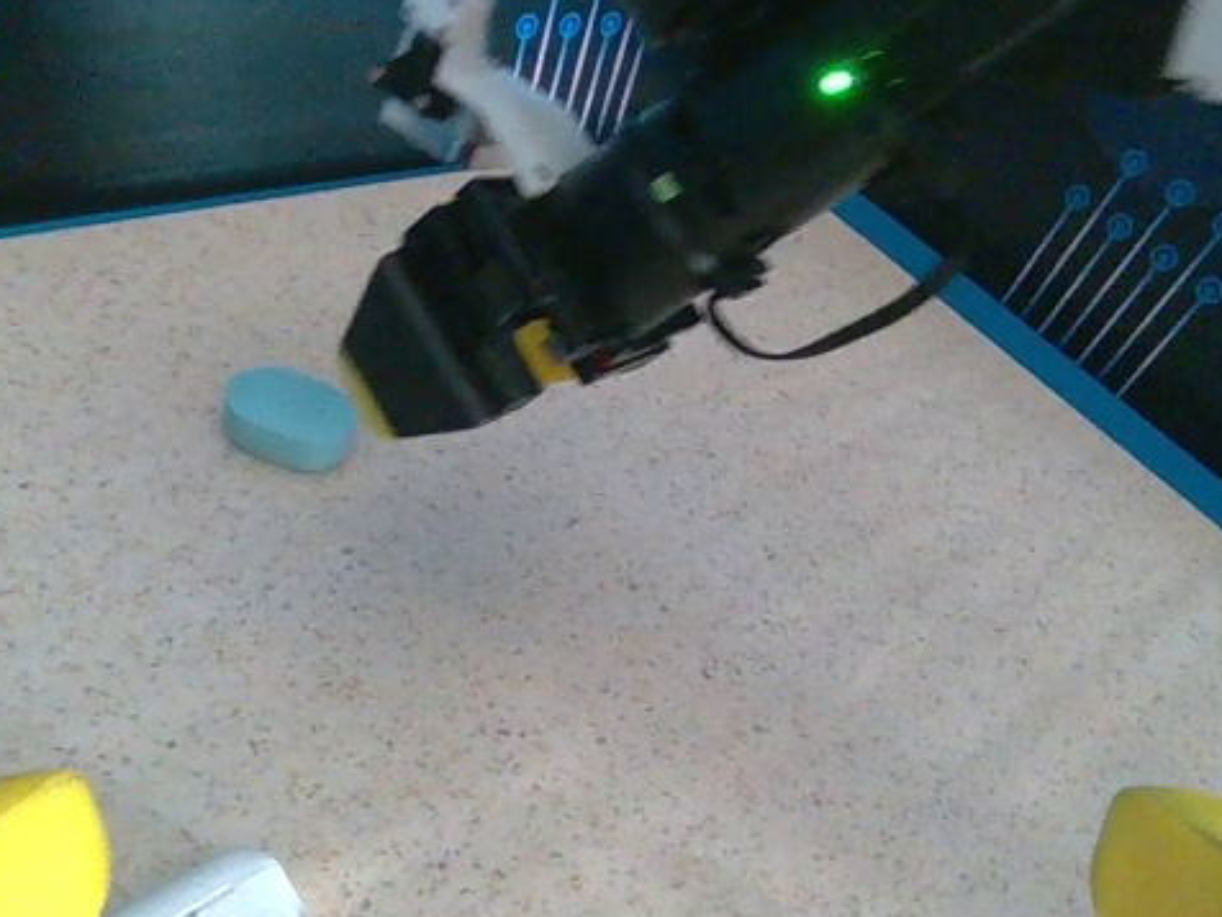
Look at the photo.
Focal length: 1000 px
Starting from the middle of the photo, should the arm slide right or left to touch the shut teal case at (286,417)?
left
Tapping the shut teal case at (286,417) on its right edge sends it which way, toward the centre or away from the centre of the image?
away from the centre
